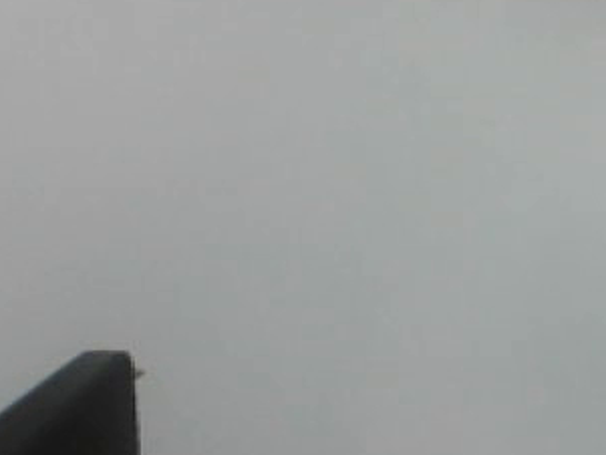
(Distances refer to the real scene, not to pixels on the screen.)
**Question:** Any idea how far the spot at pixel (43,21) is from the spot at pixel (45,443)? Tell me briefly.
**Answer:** Just about 351 mm.

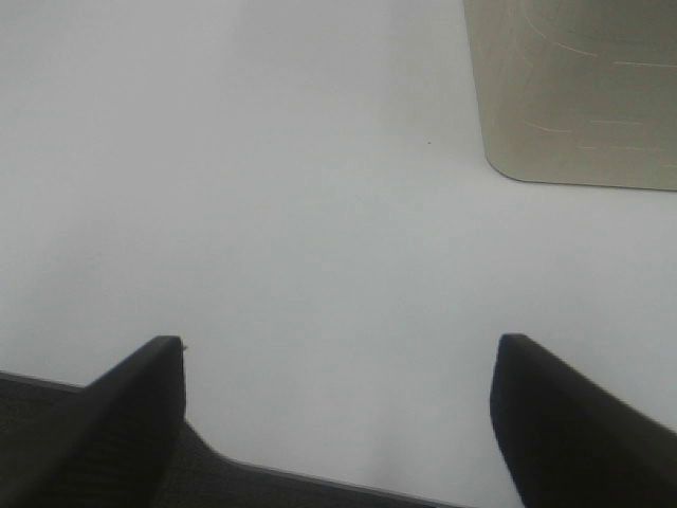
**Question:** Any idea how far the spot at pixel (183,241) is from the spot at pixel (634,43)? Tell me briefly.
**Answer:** Just about 304 mm.

